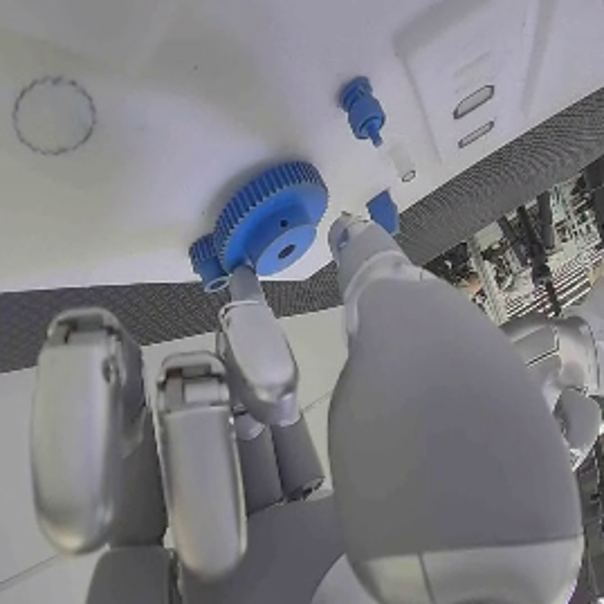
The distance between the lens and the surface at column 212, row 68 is 7.7cm.
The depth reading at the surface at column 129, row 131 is 8.2cm.
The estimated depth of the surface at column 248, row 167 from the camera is 12.6cm.
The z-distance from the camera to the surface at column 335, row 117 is 11.9cm.
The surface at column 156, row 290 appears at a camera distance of 21.1cm.
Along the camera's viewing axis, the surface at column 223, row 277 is 16.3cm out.
